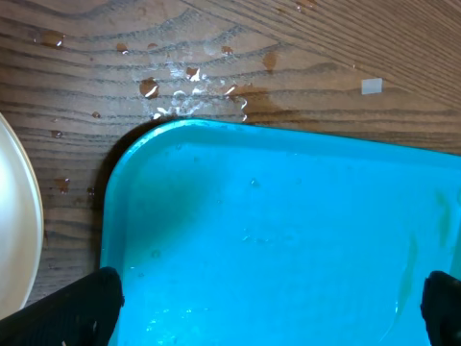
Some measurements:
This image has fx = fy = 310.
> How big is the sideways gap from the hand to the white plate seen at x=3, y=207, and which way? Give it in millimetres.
Just about 124 mm left.
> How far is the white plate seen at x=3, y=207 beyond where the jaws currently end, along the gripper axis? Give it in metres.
It's 0.050 m.
